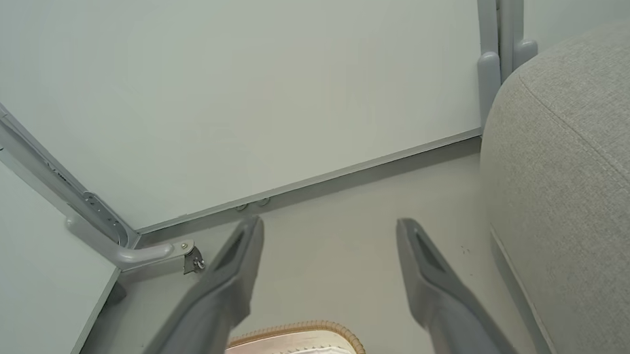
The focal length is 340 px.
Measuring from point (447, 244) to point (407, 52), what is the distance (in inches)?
14.41

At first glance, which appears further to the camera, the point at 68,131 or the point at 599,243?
the point at 68,131

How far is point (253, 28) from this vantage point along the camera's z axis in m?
0.61

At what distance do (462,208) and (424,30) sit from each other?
346mm

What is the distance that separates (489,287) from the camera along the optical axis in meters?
0.53

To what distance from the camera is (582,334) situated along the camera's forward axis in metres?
0.26

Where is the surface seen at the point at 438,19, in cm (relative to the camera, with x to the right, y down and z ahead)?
(21.7, -27.7, 60.1)

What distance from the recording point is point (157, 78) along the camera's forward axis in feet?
2.19

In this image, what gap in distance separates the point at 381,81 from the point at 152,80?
45.1 centimetres

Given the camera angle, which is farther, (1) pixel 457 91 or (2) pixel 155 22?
(1) pixel 457 91

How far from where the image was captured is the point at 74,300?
0.69 meters

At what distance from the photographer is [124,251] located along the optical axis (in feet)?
2.65

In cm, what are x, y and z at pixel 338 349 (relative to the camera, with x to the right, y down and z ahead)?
(3.3, 23.5, 43.8)

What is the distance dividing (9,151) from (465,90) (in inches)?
36.87

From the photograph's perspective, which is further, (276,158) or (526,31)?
(276,158)

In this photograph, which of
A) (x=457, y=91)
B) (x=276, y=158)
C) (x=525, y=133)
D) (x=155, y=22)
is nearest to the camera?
(x=525, y=133)

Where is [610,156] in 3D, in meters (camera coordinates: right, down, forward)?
(0.225, -0.016, 0.248)

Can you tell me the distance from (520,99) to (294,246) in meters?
0.54

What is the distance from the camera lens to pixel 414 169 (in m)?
0.81

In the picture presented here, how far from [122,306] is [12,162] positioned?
418 millimetres

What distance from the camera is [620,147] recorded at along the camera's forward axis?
0.24m

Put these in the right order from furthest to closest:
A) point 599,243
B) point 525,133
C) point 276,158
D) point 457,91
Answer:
1. point 276,158
2. point 457,91
3. point 525,133
4. point 599,243

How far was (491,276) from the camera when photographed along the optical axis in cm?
54.0
